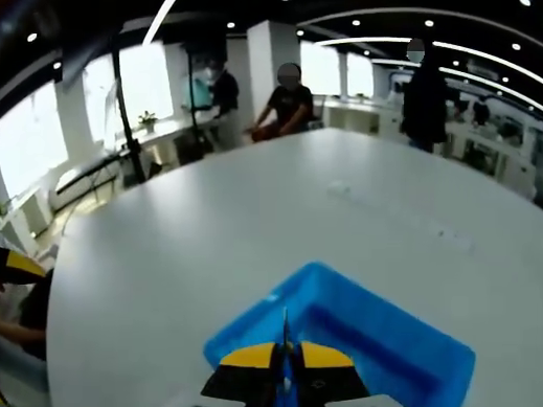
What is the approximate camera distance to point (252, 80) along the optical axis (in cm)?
351.2

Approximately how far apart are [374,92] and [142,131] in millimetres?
5165

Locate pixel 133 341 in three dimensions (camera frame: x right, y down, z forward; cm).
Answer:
(-15.4, 14.1, 17.0)

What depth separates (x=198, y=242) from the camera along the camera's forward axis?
31.7 cm

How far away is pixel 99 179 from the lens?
2821mm

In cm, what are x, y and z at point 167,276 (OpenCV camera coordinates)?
(-13.8, 9.1, 25.7)

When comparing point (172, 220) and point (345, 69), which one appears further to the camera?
point (345, 69)

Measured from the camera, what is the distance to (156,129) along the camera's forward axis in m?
2.417

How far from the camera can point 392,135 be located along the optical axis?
2155 mm

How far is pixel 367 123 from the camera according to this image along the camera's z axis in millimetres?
2914

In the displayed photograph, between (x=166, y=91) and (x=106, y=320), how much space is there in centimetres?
404.6

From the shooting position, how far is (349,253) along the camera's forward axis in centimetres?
26.8

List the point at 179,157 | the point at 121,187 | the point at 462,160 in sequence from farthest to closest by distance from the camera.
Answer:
the point at 462,160, the point at 179,157, the point at 121,187

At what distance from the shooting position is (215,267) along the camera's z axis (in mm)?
268

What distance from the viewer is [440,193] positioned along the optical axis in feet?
1.327

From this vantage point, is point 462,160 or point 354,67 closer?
point 462,160

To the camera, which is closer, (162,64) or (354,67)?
(162,64)

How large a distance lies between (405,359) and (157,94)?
4187 millimetres

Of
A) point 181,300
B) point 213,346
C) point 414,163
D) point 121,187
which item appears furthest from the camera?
point 121,187

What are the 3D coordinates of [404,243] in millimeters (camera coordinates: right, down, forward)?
(191, 52, 274)

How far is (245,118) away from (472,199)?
4143 mm

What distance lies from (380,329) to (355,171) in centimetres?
43.5

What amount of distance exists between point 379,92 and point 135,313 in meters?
6.152
